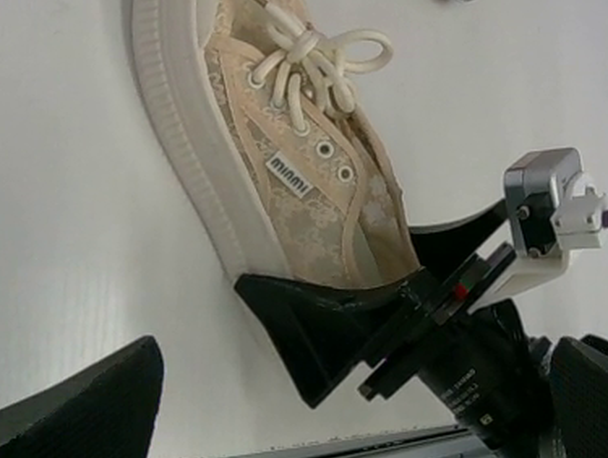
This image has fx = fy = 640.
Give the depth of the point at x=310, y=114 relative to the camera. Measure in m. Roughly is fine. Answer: approx. 0.33 meters
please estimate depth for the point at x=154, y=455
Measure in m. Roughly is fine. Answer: approx. 0.32 meters
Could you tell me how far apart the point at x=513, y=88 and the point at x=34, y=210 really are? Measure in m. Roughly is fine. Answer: approx. 0.46 meters
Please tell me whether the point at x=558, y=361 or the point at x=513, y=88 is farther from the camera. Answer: the point at x=513, y=88
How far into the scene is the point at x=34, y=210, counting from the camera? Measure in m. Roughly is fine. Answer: approx. 0.30 meters
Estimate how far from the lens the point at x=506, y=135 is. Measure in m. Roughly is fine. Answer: approx. 0.59 meters
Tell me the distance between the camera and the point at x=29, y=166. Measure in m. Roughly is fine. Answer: approx. 0.30 meters
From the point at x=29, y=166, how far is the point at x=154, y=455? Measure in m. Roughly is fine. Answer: approx. 0.15 meters
